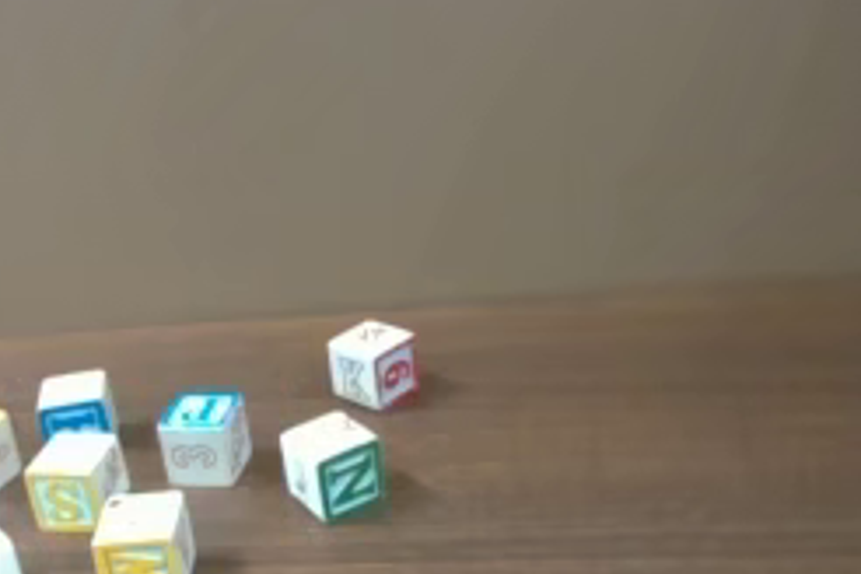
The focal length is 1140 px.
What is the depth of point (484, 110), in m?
0.593
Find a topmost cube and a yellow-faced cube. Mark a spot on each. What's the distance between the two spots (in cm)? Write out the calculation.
Topmost cube: at (372, 351), depth ~ 52.6 cm
Yellow-faced cube: at (148, 547), depth ~ 40.8 cm
Gap in the image plane ~ 10.5 cm
Depth gap = 52.6 - 40.8 = 11.8 cm
Total distance = sqrt(gap in the image plane**2 + depth gap**2) = sqrt(10.5**2 + 11.8**2) = 15.8 cm
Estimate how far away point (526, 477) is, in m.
0.470
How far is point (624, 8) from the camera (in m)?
0.566
